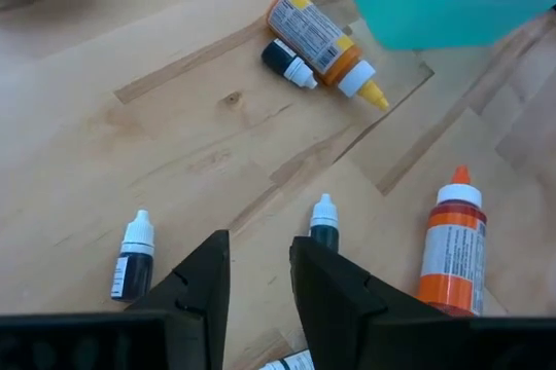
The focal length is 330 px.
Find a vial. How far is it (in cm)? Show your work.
Position in the image: (133, 272)
Edges: (120, 253), (152, 259)
Size in pixels = sqrt((152 - 120)^2 + (259 - 253)^2) = 33 px
True size: about 1.7 cm
Depth = focal length * true size / size in pixels = 330 * 1.7 / 33 = 17.0 cm
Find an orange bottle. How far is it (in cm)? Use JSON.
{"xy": [451, 287], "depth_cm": 20.2}
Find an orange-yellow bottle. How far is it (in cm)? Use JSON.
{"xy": [298, 22], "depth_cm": 25.3}
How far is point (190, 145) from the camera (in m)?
0.223
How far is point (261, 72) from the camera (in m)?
0.263
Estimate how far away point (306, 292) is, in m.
0.090
